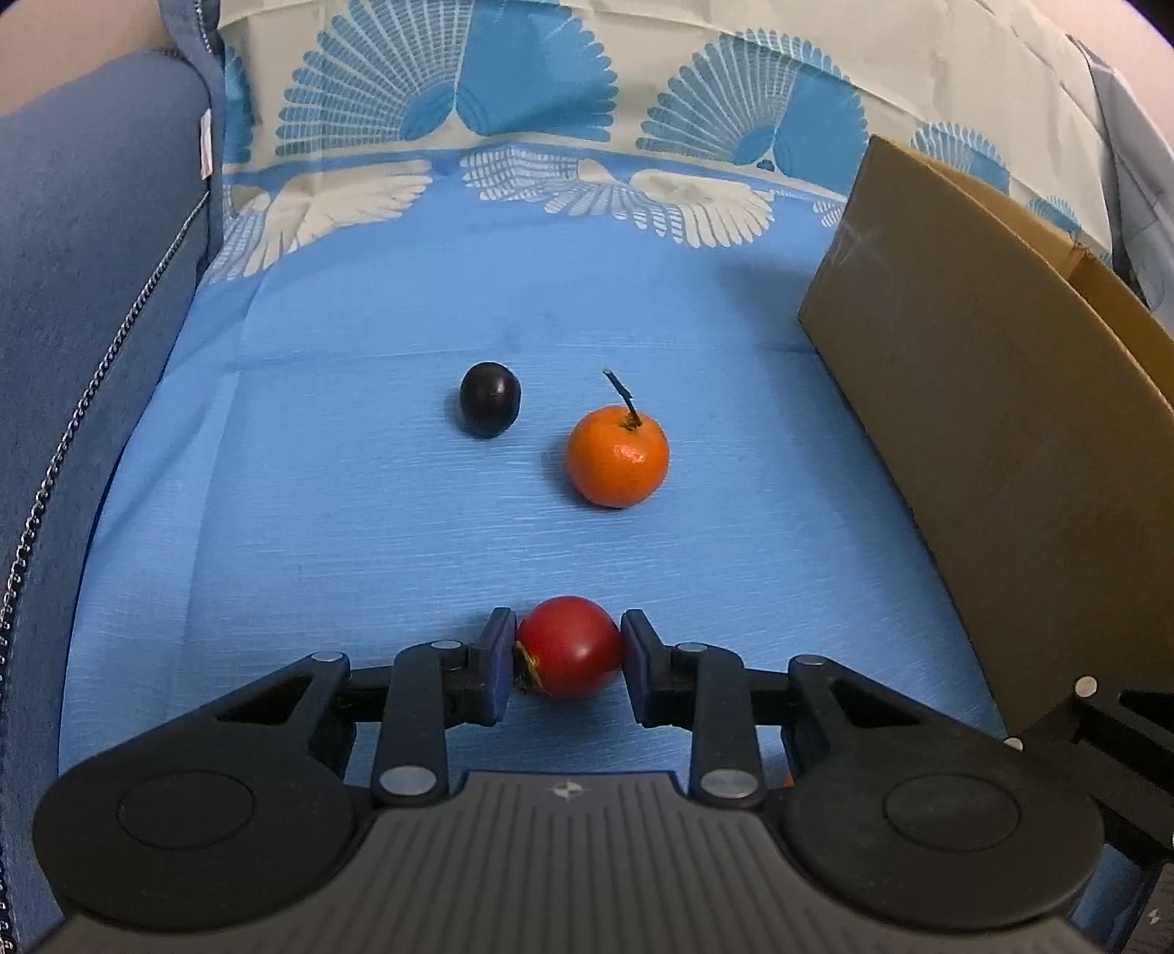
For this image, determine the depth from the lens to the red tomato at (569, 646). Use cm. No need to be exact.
approximately 14 cm

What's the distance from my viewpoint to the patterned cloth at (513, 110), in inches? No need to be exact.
approximately 14 in

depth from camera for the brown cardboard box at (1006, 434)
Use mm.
approximately 168 mm

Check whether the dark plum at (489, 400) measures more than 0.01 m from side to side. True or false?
true

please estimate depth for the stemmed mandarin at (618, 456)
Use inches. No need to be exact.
approximately 7 in

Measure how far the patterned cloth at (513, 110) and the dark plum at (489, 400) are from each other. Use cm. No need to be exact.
approximately 31 cm

